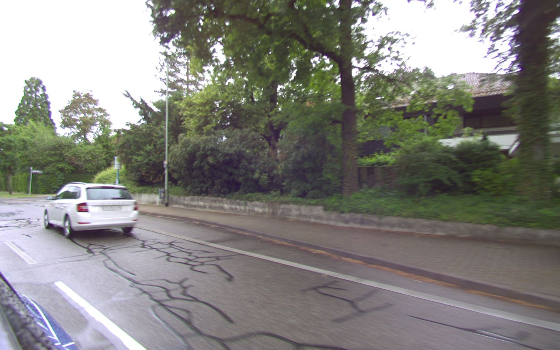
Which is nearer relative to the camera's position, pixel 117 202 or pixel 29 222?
pixel 117 202

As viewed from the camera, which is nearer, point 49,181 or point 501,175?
point 501,175

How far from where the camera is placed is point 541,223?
6444 millimetres

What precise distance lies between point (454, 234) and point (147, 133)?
16.9 meters

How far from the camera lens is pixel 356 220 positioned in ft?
30.1

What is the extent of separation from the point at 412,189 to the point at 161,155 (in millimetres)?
15256

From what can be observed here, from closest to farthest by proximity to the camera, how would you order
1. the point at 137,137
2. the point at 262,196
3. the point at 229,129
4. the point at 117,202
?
the point at 117,202 < the point at 262,196 < the point at 229,129 < the point at 137,137

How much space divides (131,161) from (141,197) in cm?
1215

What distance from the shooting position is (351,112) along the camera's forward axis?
10.5m

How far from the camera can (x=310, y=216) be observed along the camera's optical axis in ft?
33.8

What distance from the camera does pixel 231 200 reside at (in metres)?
13.7

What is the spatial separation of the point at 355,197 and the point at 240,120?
927cm

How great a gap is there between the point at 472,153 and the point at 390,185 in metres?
2.94

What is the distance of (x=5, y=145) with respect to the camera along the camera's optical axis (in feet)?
99.2

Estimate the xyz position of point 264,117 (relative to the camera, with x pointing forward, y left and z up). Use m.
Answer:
(16.76, 0.61, 3.17)

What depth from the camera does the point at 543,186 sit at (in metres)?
7.16

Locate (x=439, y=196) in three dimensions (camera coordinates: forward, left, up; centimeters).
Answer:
(888, -502, -66)

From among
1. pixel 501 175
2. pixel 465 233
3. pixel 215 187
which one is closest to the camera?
pixel 465 233

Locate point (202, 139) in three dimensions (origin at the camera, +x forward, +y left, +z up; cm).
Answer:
(1348, 340, 156)

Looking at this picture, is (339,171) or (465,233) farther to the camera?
(339,171)

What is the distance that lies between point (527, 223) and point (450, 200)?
203cm

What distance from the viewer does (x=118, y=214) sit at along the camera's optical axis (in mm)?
6643

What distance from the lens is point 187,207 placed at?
52.7 feet
